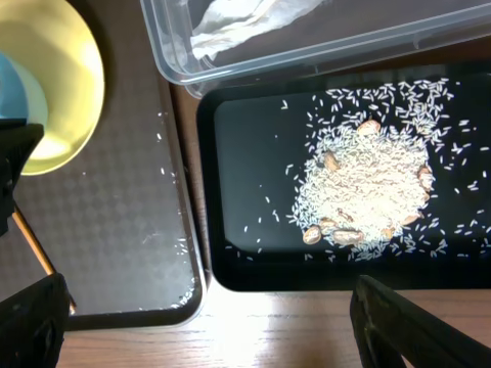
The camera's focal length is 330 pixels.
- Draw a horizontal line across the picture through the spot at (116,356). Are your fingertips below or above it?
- Above.
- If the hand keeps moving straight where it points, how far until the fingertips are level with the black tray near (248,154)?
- About 0.234 meters.
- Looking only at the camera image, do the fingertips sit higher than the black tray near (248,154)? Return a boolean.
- False.
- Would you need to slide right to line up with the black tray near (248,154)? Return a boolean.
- True
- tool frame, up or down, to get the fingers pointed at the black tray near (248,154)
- Down.
